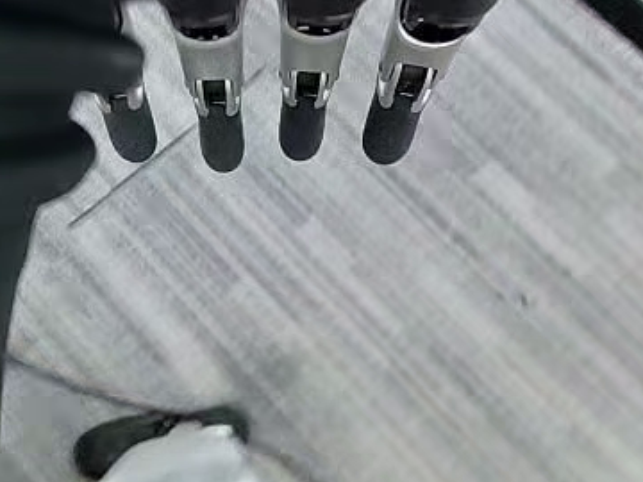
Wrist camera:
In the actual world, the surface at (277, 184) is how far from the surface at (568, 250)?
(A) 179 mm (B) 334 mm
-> (B) 334 mm
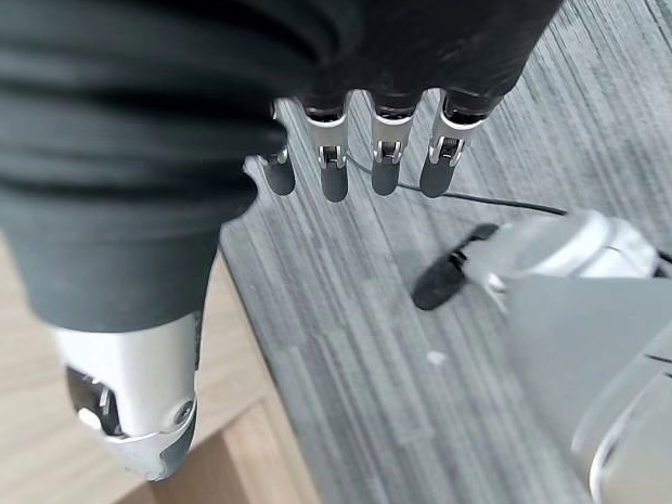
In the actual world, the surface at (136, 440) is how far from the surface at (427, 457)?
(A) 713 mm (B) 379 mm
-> (A) 713 mm
